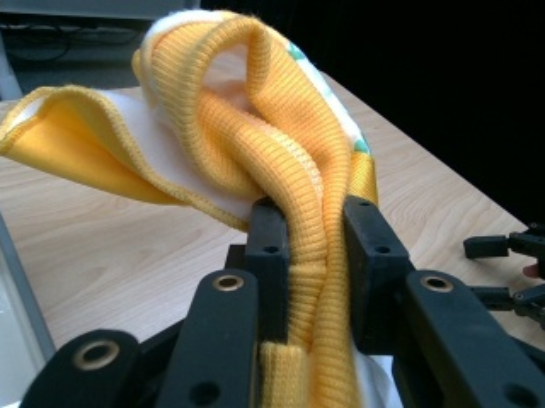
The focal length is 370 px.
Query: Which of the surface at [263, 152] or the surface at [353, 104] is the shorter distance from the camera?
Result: the surface at [263, 152]
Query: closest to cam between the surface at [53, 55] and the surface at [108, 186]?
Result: the surface at [108, 186]
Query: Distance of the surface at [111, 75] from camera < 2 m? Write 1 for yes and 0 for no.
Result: 1
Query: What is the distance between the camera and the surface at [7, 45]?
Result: around 1.61 m
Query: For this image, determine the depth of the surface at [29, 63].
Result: around 1.56 m
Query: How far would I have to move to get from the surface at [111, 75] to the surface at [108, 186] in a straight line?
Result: around 1.80 m
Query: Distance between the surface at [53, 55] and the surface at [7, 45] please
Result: around 0.18 m
